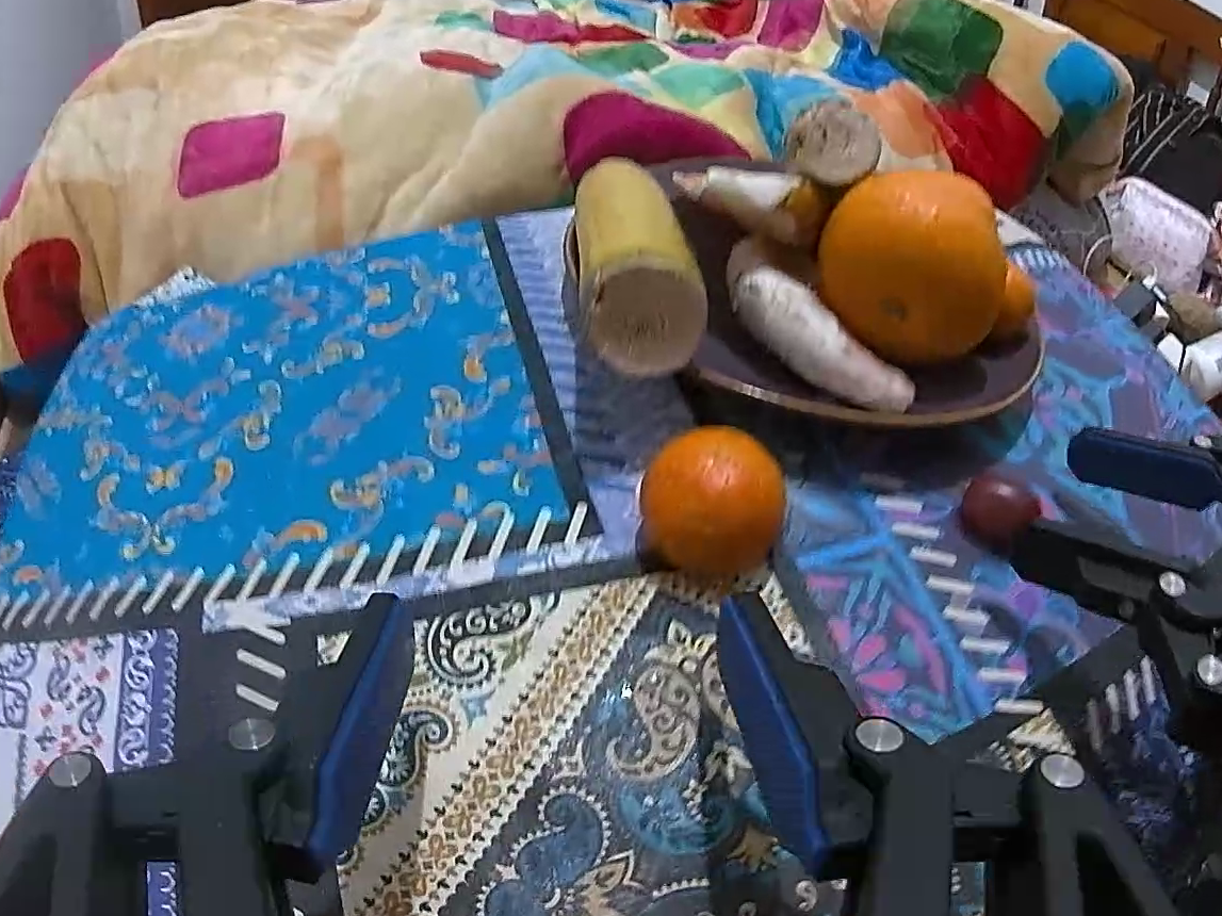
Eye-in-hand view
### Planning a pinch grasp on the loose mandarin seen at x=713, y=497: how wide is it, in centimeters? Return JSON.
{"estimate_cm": 4}

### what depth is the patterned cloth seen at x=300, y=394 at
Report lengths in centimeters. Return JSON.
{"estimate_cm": 21}

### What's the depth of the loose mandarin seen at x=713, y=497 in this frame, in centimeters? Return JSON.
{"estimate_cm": 15}

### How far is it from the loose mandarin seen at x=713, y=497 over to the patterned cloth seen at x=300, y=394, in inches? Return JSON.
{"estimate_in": 6}

